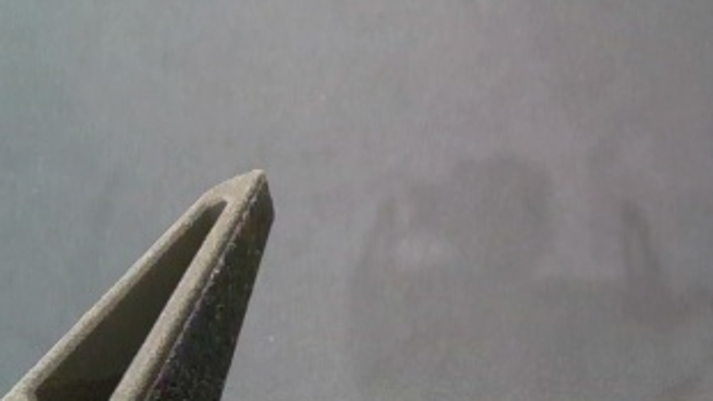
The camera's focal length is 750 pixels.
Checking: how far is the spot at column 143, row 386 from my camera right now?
approx. 83 millimetres
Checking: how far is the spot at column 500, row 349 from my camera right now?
approx. 297 millimetres
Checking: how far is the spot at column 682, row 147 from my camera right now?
approx. 307 millimetres
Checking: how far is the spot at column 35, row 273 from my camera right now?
approx. 367 millimetres
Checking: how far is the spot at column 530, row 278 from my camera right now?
approx. 304 millimetres
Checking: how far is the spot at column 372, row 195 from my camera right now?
approx. 338 millimetres
